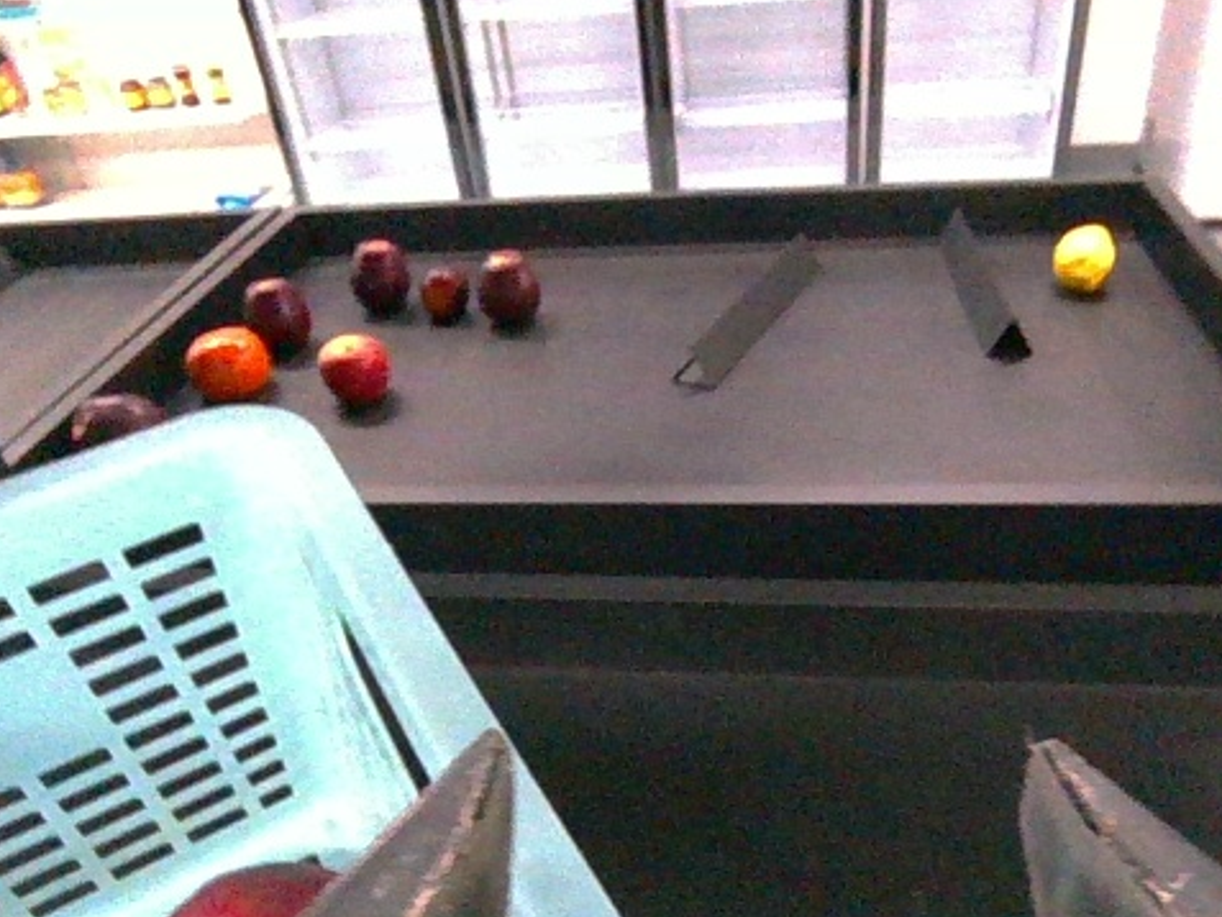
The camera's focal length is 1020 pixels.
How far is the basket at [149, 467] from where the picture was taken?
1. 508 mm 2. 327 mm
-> 2
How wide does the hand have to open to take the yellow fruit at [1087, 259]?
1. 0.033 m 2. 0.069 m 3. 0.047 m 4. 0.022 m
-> 2
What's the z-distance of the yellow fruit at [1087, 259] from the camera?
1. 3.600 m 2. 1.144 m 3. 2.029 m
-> 2
